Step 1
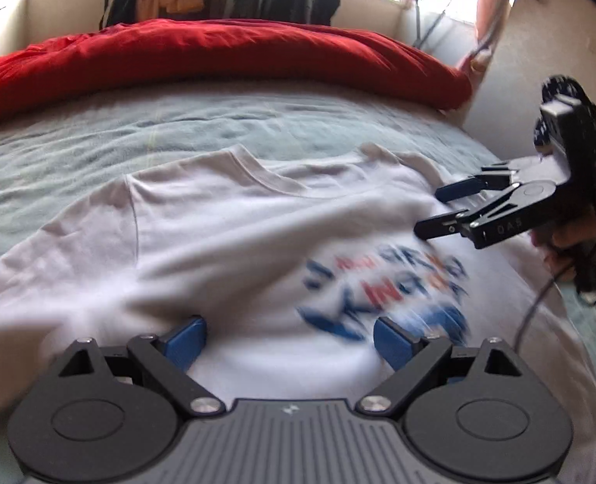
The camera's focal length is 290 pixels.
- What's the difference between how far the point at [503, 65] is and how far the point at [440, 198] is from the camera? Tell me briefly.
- The gap is 92.4 cm.
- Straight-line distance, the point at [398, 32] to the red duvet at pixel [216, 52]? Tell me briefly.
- Somewhere around 265.3 cm.
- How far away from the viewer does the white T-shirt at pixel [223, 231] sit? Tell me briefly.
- Around 18.1 cm.
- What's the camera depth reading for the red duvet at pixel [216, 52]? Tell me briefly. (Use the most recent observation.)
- Close to 43.4 cm.
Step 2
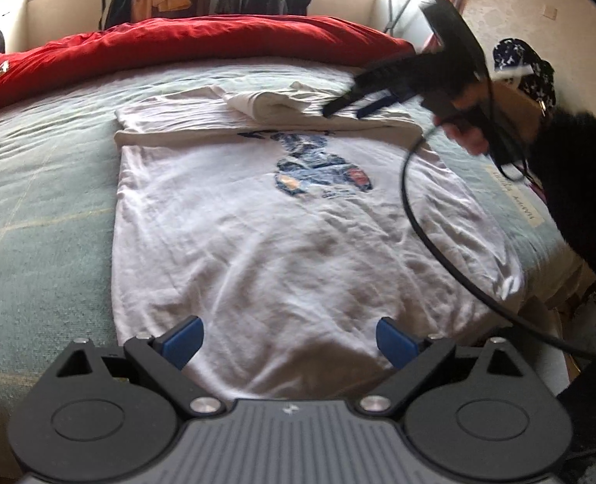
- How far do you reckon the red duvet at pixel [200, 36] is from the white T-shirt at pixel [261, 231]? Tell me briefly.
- Roughly 67.5 cm.
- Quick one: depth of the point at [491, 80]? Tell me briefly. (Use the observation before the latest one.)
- 134.0 cm, roughly.
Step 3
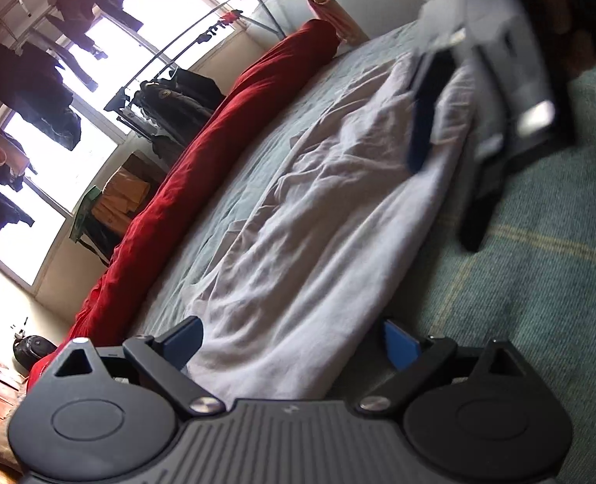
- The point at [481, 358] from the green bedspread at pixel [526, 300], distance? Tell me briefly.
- Looks like 4.2 cm.
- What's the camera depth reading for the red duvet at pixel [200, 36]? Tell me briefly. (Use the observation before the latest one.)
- It's roughly 58.0 cm from the lens.
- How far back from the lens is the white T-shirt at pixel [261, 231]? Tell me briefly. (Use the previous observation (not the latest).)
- 22.3 cm or so.
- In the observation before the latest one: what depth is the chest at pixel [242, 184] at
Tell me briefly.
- 26.2 cm or so.
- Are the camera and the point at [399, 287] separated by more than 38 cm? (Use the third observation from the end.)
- No.
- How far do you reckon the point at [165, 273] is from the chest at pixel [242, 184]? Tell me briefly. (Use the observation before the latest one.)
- About 11.7 cm.
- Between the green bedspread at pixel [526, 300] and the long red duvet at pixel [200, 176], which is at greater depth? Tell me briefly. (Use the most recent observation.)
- It's the long red duvet.
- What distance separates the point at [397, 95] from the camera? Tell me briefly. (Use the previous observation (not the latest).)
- It's roughly 22.7 cm from the lens.
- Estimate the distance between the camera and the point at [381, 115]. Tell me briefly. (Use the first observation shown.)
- Its depth is about 49.0 cm.
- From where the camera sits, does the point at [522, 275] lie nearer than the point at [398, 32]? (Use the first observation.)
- Yes.
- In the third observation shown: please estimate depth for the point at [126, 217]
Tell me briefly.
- Somewhere near 165.9 cm.
